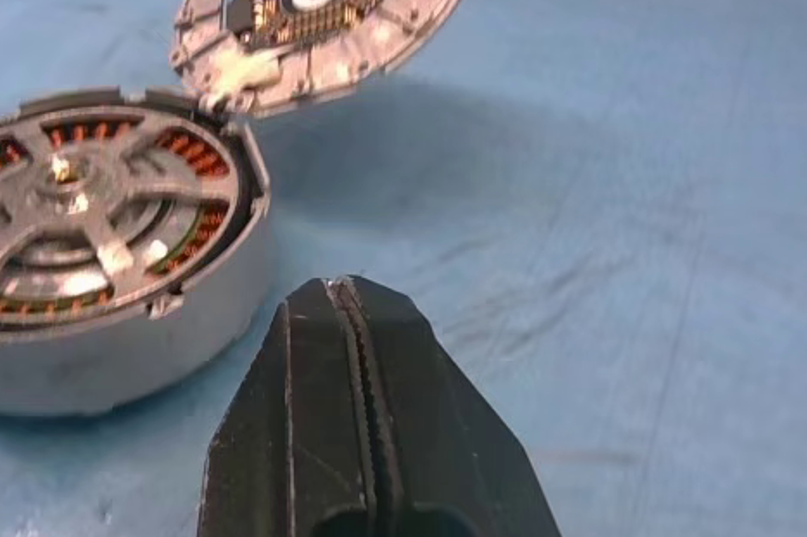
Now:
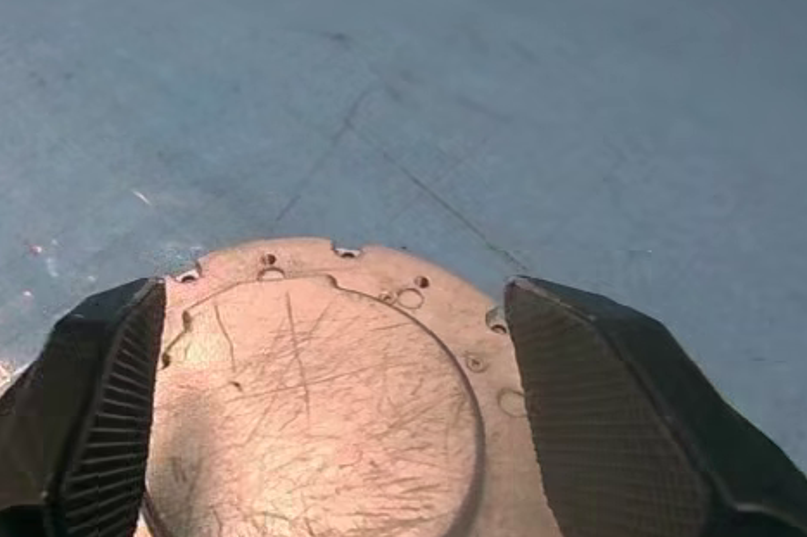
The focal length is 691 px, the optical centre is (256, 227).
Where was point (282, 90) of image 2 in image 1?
[48, 46]
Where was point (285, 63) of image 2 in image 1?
[52, 29]
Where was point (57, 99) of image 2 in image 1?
out of view
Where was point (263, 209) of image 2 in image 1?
hidden
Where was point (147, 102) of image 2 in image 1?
out of view
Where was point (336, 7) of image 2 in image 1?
out of view
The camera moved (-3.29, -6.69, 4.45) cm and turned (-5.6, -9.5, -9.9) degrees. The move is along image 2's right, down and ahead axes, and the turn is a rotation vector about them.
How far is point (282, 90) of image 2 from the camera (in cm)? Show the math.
In image 1: (48, 46)
Lens distortion: small
With the camera's turn undone = (48, 46) rotated by (5.6, 9.5, 9.9) degrees = (202, -45)
Parallax in y = -45 - 90 = -135 px
Pixels from centre = -45 - 227 = -272 px
Depth = (focal length * move down - pixels from centre * move ahead) / parallax = (691 * (-6.69) - (-272) * 4.45) / (-135) = (-4622.79 - (-1210.4)) / (-135) = -3412.39 / (-135) = 25.3 cm
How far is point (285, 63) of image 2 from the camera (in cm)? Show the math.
In image 1: (52, 29)
Lens distortion: small
With the camera's turn undone = (52, 29) rotated by (5.6, 9.5, 9.9) degrees = (209, -62)
Parallax in y = -62 - 63 = -125 px
Pixels from centre = -62 - 227 = -289 px
Depth = (focal length * move down - pixels from centre * move ahead) / parallax = (691 * (-6.69) - (-289) * 4.45) / (-125) = (-4622.79 - (-1286.05)) / (-125) = -3336.74 / (-125) = 26.7 cm
